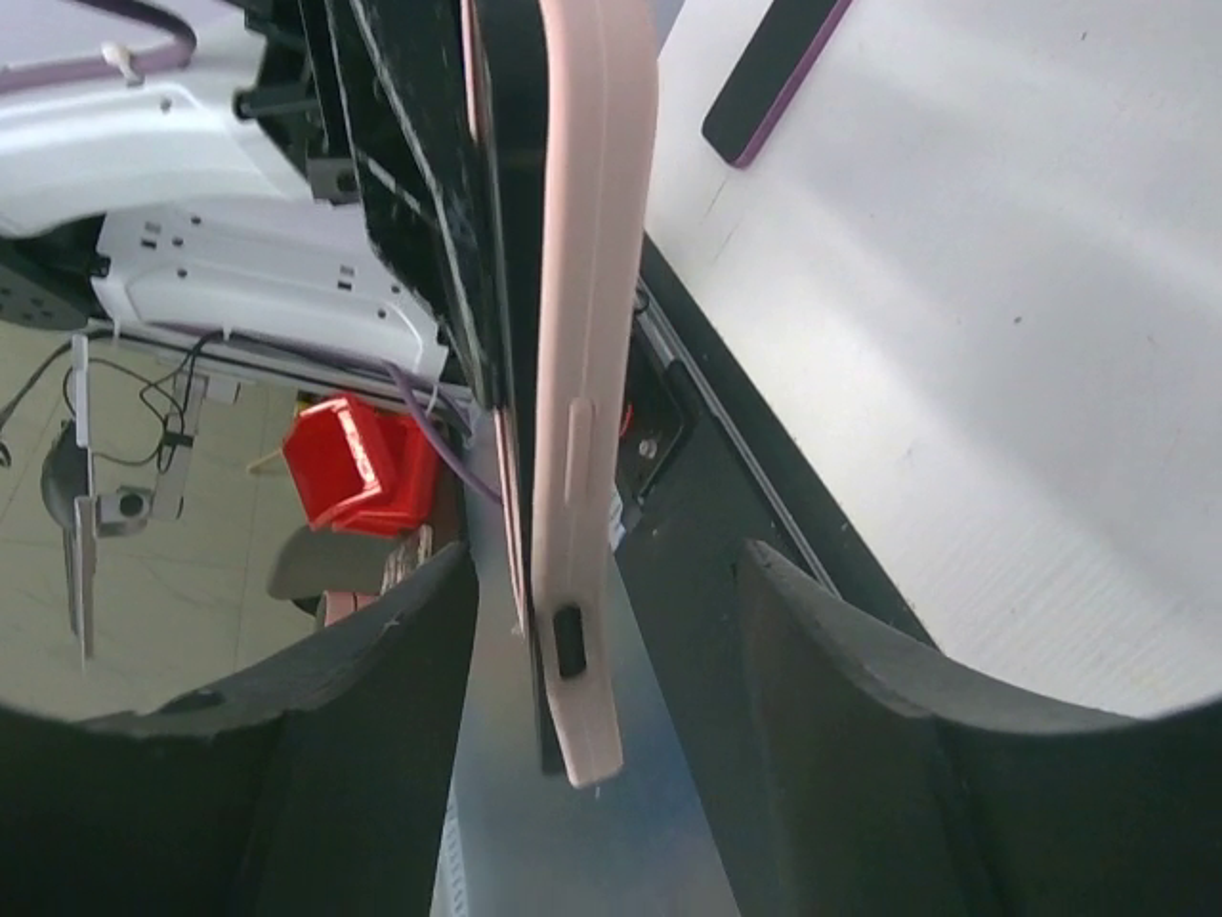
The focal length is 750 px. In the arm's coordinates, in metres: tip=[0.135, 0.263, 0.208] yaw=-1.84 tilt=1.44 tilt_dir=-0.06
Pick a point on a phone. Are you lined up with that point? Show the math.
Phone: at (795, 29)
Where the gripper would land if it went straight down: (1124, 653)
Offset right in the picture: about -0.075 m
Offset up in the picture: about 0.395 m
Picture right, in the arm's axes = (cos(yaw), sin(yaw)) = (cos(-1.84), sin(-1.84)) = (-0.266, -0.964)
Picture up, in the arm's axes = (-sin(yaw), cos(yaw)) = (0.964, -0.266)
Move = offset right * picture right + offset up * picture up = -0.075 * (-0.266, -0.964) + 0.395 * (0.964, -0.266) = (0.401, -0.033) m
Goal = tip + move = (0.135, 0.263) + (0.401, -0.033) = (0.536, 0.230) m
Length of the move = sqrt(0.401^2 + (-0.033)^2) = 0.402 m
Lined up (within 0.02 m)? 0.402 >= 0.02, so no
